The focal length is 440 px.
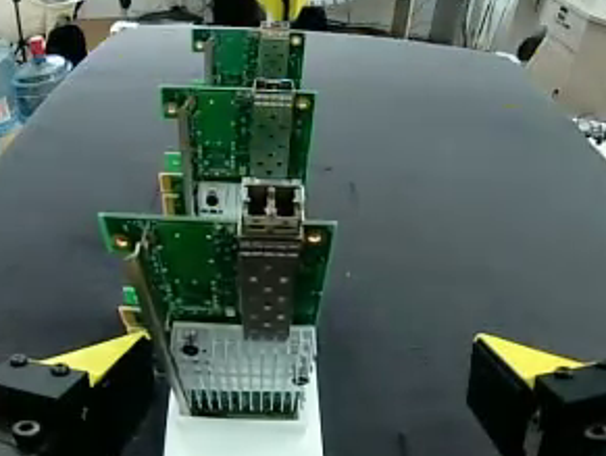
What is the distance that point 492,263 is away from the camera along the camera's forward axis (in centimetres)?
32.0

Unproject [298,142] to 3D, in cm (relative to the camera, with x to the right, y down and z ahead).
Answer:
(-0.2, -3.6, 18.3)

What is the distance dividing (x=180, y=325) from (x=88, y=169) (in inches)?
11.08

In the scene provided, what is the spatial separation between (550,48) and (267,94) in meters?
2.074

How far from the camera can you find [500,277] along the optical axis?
308mm

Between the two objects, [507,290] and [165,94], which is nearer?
[165,94]

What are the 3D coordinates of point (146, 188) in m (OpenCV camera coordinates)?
(-0.131, -0.031, 0.350)

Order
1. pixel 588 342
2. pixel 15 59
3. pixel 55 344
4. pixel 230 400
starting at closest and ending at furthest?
pixel 230 400
pixel 55 344
pixel 588 342
pixel 15 59

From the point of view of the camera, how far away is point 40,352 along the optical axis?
229mm

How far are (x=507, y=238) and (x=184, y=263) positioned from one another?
0.299 metres

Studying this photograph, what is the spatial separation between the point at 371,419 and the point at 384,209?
0.595ft

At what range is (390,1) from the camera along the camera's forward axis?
260.6 centimetres

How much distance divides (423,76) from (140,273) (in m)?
0.543

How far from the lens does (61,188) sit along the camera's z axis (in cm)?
33.9

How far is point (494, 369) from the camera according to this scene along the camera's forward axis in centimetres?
9.1

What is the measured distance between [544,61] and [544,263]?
189.8cm

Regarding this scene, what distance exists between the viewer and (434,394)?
0.783 feet

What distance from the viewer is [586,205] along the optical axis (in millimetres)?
384

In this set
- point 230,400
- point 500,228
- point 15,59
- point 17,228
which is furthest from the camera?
point 15,59

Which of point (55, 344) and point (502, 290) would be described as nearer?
point (55, 344)

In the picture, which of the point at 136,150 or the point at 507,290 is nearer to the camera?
the point at 507,290

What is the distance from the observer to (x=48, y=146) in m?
0.379

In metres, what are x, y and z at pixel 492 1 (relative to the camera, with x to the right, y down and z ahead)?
(1.093, -1.276, 2.094)
